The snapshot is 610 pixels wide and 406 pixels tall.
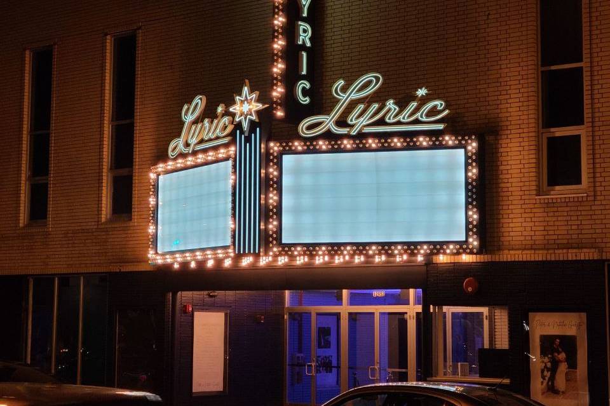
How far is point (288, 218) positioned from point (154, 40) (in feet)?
20.8

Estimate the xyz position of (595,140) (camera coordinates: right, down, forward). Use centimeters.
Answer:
(480, -103, 1391)

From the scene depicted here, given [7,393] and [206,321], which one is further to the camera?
[206,321]

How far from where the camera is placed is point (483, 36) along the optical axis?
15055 millimetres

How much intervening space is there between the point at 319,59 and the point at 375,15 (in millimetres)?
1423

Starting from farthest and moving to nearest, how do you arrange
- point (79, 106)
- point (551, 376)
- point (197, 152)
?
point (79, 106) → point (197, 152) → point (551, 376)

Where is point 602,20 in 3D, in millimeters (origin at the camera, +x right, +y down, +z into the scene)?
(4939, -3043, 14016)

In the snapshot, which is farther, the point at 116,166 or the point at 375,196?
the point at 116,166

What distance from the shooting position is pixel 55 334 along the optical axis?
2005cm

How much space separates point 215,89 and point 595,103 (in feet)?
26.1

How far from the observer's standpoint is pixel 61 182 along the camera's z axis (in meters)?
20.4

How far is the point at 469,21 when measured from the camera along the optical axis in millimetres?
15234

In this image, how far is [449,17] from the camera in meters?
15.4

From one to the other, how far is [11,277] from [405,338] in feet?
32.6

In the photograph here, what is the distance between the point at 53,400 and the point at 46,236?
1366 centimetres

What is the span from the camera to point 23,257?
2077 cm

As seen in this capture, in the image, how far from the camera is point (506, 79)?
14.8 metres

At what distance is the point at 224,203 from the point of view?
53.3 feet

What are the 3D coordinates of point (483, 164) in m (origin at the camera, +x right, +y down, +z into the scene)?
(3.04, -0.65, 14.37)

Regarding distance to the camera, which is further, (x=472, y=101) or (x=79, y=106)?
(x=79, y=106)

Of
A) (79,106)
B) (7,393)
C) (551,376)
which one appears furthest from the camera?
(79,106)

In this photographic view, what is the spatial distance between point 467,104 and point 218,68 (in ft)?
18.8

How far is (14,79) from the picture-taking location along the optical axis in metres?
21.6
